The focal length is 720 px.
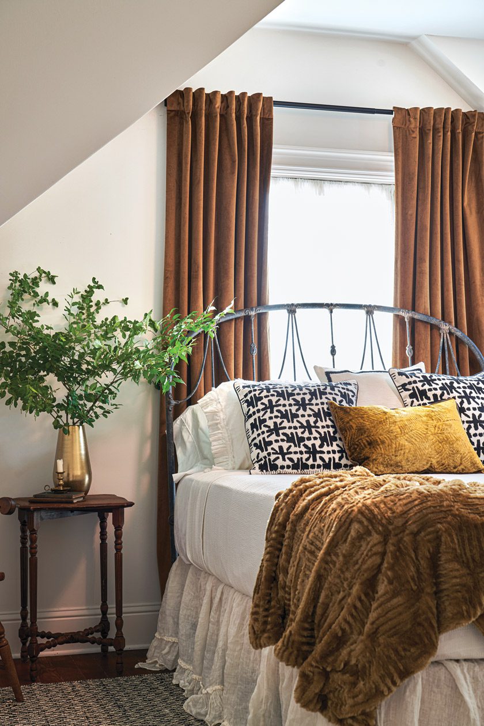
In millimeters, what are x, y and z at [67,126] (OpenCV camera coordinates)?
(-494, -668, 2033)

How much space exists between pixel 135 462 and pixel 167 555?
1.43 feet

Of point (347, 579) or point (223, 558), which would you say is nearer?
point (347, 579)

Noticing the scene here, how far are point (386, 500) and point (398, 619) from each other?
25 cm

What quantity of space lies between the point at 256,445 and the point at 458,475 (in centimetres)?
73

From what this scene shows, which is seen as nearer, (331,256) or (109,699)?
(109,699)

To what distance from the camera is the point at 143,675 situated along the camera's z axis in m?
2.72

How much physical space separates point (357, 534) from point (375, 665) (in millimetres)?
255

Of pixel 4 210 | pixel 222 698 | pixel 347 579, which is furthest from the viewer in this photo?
pixel 4 210

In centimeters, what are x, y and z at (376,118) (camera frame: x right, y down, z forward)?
(69, -124, 367)

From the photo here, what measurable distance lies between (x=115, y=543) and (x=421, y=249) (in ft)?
6.61

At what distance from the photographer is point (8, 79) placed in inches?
63.9

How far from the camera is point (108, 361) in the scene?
114 inches

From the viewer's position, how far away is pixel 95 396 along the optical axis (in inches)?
118

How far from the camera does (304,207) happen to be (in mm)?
3648

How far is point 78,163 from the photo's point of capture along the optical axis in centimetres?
246

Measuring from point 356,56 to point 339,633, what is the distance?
10.1 ft

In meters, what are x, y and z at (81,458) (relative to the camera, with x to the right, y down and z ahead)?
(-0.65, 0.39, 2.92)

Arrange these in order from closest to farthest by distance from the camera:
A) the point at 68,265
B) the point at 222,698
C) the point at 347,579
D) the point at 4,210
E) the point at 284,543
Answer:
the point at 347,579
the point at 284,543
the point at 222,698
the point at 4,210
the point at 68,265

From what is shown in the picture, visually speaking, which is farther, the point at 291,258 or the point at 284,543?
the point at 291,258

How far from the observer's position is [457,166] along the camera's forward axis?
3646 millimetres

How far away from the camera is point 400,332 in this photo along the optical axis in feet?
11.7

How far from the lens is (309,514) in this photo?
1739mm
